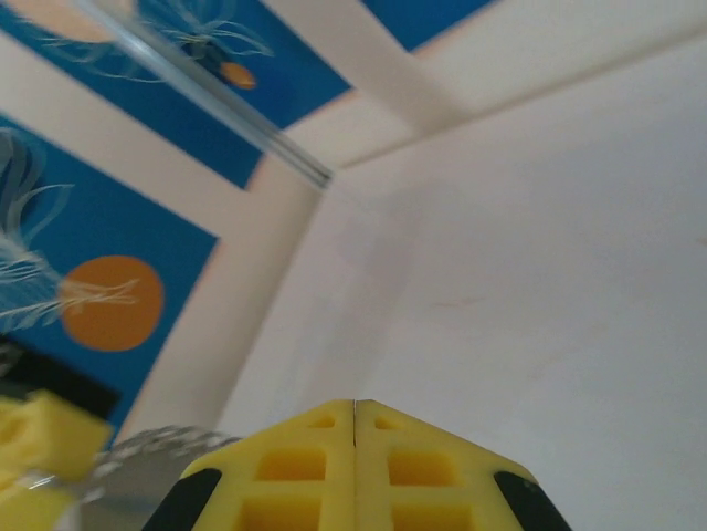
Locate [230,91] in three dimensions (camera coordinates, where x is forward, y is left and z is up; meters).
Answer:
(0.823, 0.230, 0.331)

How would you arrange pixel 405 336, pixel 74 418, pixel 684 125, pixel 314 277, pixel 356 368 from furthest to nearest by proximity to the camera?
1. pixel 314 277
2. pixel 356 368
3. pixel 405 336
4. pixel 684 125
5. pixel 74 418

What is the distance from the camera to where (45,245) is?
0.675m

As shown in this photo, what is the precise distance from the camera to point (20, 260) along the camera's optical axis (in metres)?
0.655

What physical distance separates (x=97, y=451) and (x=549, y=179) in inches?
18.21

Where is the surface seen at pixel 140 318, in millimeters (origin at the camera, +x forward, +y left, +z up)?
(748, 365, -91)

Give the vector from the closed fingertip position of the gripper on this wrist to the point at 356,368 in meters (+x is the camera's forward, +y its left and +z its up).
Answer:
(0.459, -0.005, -0.098)

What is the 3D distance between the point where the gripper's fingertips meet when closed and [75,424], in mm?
130

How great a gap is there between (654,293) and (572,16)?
314mm

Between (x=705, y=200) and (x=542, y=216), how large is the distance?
0.448 feet

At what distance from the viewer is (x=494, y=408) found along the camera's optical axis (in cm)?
38.2

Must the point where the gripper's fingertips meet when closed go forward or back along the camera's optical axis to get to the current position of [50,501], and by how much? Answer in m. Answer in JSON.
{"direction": "forward", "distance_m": 0.047}

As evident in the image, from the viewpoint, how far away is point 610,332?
341 mm

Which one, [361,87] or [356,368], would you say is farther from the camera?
[361,87]

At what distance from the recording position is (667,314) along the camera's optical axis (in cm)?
31.6

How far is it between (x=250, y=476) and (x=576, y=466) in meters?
0.327

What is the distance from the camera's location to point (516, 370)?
385 mm

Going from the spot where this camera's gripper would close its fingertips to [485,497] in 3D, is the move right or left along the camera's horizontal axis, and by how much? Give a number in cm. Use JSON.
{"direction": "right", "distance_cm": 1.6}

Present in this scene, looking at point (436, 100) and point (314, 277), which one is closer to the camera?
point (436, 100)

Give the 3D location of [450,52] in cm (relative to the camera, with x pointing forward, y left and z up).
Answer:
(55.8, -12.8, 27.5)

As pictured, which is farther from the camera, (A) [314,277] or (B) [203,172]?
(B) [203,172]

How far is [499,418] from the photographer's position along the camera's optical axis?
14.71 inches

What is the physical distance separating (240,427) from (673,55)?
735mm

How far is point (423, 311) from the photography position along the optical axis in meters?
0.512

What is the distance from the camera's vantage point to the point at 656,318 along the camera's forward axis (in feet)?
1.053

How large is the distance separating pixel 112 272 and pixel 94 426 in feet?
2.088

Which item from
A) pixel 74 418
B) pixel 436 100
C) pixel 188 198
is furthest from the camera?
pixel 188 198
